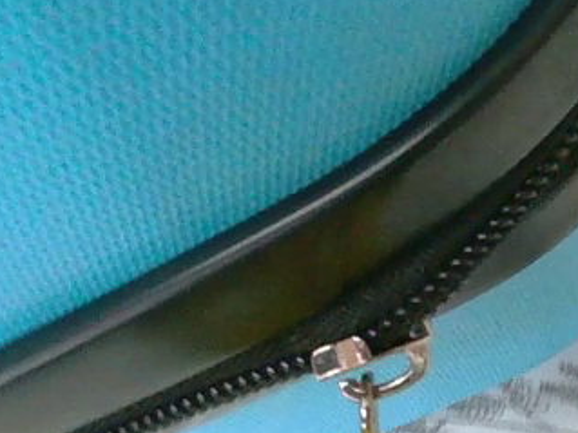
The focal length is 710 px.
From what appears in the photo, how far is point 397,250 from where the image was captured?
7.8 cm

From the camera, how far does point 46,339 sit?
79 millimetres

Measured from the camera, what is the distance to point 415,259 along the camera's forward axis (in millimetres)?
79

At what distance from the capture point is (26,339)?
0.080 metres

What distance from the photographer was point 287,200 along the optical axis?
0.241ft

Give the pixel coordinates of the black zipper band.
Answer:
(511, 270)

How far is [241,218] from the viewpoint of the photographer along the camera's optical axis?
0.242 feet

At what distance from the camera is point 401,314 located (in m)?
0.079

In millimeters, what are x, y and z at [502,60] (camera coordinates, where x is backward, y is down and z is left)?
(-68, -15, -21)

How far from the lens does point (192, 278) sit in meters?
0.075

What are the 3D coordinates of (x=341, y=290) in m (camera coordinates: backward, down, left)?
(-0.079, 0.008, -0.006)
